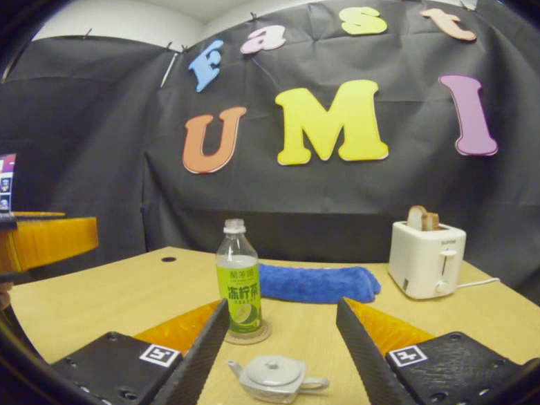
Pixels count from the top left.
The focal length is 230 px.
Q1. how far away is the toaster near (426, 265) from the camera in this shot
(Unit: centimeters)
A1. 34.6 cm

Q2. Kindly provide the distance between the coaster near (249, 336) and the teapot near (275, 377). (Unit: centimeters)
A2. 16.7 cm

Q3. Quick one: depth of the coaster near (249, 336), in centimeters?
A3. 29.8 cm

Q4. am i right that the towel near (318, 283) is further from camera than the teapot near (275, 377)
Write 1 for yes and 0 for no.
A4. 1

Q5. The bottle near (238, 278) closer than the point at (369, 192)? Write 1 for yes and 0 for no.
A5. 1

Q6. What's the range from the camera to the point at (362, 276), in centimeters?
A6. 49.8 cm

